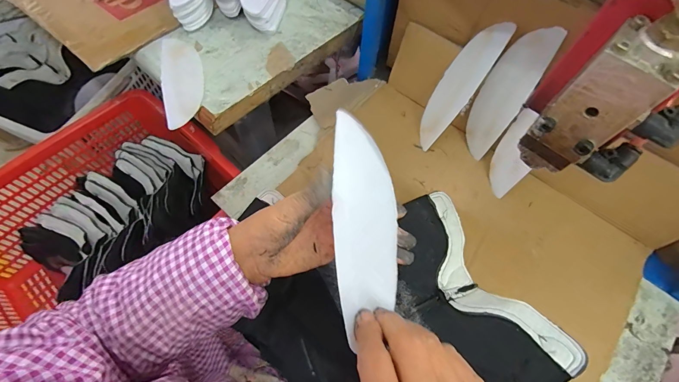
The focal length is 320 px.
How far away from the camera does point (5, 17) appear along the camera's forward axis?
917mm

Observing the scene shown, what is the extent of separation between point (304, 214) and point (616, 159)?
21.1 centimetres

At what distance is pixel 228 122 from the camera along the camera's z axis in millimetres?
570

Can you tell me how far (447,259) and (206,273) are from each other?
0.282m

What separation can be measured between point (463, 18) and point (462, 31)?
1.9cm

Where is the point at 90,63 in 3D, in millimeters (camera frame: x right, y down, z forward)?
(-457, -234, 587)

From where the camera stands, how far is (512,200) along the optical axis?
53.2cm

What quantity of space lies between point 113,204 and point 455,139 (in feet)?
2.364

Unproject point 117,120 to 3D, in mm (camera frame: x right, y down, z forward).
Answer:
(-524, -168, 756)

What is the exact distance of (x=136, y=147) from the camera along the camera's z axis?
72.3 cm

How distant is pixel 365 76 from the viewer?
0.640 m

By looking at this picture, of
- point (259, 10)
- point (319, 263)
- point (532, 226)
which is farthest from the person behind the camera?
point (259, 10)

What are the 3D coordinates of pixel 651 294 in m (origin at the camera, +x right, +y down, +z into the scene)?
(0.471, 0.157, 0.483)

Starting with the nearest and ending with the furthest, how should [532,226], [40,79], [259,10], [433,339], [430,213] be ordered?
[433,339] < [430,213] < [532,226] < [259,10] < [40,79]

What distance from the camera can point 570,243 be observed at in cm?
51.3

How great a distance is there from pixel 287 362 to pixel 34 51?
101.0 centimetres

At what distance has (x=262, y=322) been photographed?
39.7 centimetres

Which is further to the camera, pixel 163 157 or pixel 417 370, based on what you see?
pixel 163 157

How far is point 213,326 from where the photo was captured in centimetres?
30.4

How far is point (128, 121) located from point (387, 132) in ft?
2.062

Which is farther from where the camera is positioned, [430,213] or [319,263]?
[430,213]

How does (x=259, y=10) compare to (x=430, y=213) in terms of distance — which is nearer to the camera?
(x=430, y=213)

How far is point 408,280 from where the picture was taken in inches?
15.39
